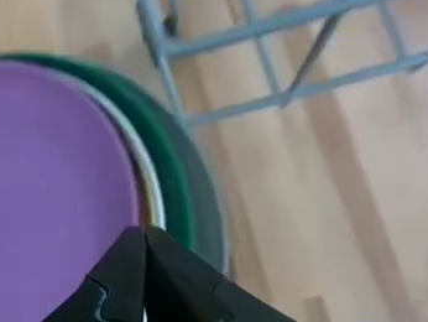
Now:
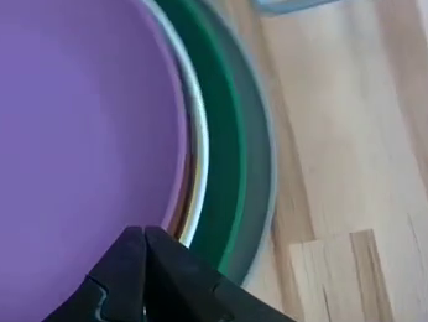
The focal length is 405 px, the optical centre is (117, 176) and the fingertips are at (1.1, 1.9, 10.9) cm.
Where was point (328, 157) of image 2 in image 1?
[278, 232]
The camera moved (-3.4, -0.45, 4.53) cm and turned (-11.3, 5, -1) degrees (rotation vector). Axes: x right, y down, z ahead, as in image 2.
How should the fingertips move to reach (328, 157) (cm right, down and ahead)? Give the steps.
In image 1: (278, 232)
Lens distortion: small
Without the rotation = (278, 232) rotated by (11.3, -5, 1) degrees = (237, 154)
Disparity in x = 237 - 328 = -91 px
Pixels from centre = 237 - 117 = 120 px
Depth = (focal length * move right - pixels from centre * move ahead) / disparity = (405 * (-3.4) - 120 * 4.53) / (-91) = (-1377 - 543.6) / (-91) = -1920.6 / (-91) = 21.1 cm
Right of the camera = (x - centre x) * depth / focal length = (328 - 117) * 21.1 / 405 = 11.0 cm
Down from the camera = (y - centre y) * depth / focal length = (157 - 176) * 21.1 / 405 = -1.0 cm
From the fingertips = (right, down, depth) - fingertips = (11.0, -1.0, 21.1) - (1.1, 1.9, 10.9) = (9.9, -2.9, 10.2) cm
Is that point where the fingertips would close? no
